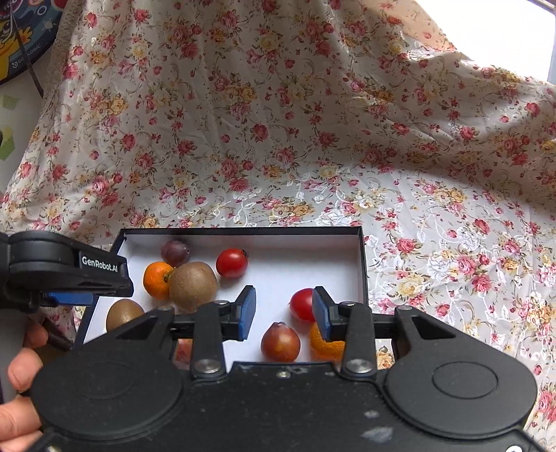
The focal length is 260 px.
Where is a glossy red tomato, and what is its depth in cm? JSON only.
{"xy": [232, 261], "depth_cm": 27.1}
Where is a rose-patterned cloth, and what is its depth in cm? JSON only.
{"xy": [184, 113], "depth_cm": 34.7}
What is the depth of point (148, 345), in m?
0.06
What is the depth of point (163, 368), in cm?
5.2
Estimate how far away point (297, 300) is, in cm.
23.2
